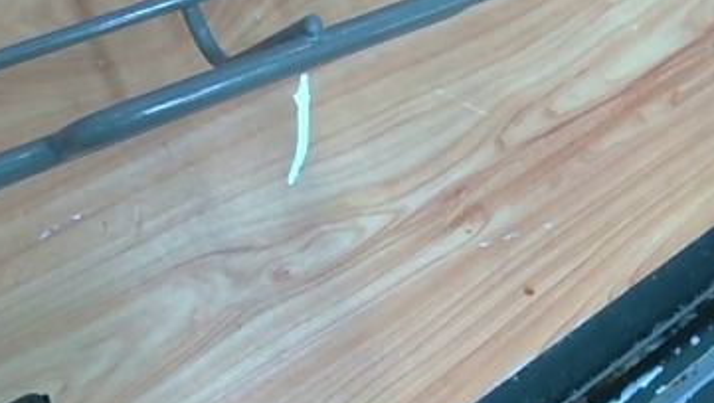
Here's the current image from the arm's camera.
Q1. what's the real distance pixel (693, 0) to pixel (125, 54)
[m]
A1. ~0.223 m

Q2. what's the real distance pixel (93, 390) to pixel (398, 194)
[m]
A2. ~0.114 m

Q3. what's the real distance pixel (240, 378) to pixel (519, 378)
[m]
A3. ~0.107 m

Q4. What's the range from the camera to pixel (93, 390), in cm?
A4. ~23.0 cm

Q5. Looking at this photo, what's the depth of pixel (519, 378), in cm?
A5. ~30.4 cm

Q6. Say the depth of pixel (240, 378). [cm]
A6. ~25.1 cm

